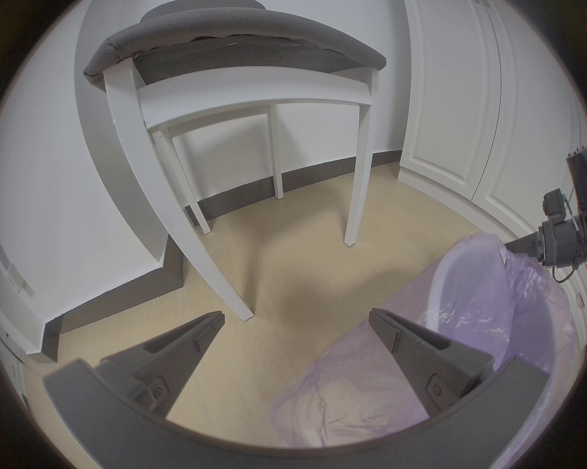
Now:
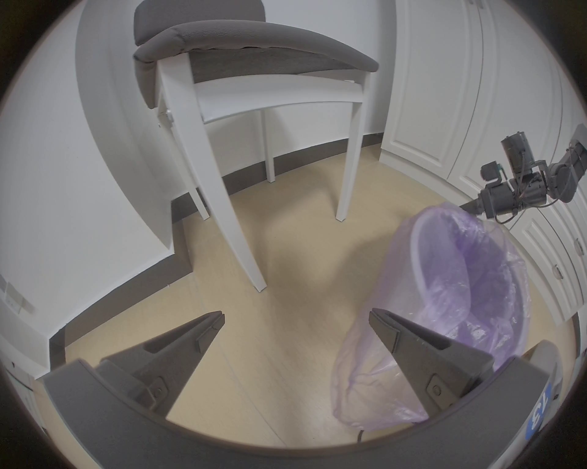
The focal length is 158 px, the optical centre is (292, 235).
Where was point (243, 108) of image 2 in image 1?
[196, 108]
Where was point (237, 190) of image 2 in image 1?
[242, 205]
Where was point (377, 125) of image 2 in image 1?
[396, 142]
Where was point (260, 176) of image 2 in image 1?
[267, 192]
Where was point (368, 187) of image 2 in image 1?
[384, 207]
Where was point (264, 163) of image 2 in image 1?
[272, 179]
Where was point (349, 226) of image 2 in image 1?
[359, 252]
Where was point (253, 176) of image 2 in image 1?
[261, 192]
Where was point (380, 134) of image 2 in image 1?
[398, 151]
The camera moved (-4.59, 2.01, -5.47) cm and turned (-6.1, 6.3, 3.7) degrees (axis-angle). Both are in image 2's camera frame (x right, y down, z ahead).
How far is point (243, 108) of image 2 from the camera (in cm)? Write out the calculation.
In image 1: (196, 108)
Lens distortion: too large to triangulate
Depth ≈ 12.9 cm
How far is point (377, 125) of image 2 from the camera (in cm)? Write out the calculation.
In image 1: (396, 142)
Lens distortion: too large to triangulate
Depth ≈ 93.9 cm
